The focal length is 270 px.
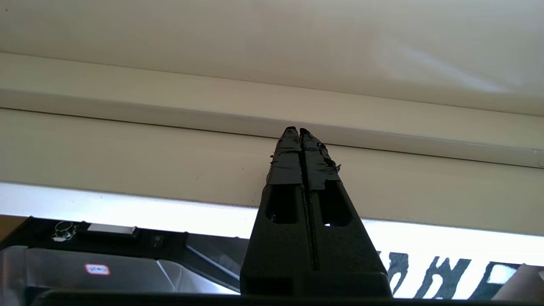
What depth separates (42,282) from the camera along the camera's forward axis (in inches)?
15.03

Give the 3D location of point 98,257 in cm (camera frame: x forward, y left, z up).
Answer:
(37.4, 24.3, -14.4)

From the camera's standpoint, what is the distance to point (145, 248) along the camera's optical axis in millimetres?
379

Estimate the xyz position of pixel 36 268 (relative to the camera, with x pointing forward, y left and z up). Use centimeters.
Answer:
(37.8, 33.4, -16.2)

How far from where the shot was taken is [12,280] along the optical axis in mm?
380

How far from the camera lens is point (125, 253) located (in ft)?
1.218

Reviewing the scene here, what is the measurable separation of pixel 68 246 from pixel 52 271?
0.046m

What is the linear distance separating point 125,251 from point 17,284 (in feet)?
0.546

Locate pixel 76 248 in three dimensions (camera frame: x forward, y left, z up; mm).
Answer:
(374, 274, -132)

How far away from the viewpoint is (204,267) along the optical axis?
0.376 m

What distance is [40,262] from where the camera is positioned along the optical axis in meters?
0.376

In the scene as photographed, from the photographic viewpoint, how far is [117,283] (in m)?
0.380

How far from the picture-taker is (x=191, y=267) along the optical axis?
0.371 meters

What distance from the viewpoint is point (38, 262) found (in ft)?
1.234
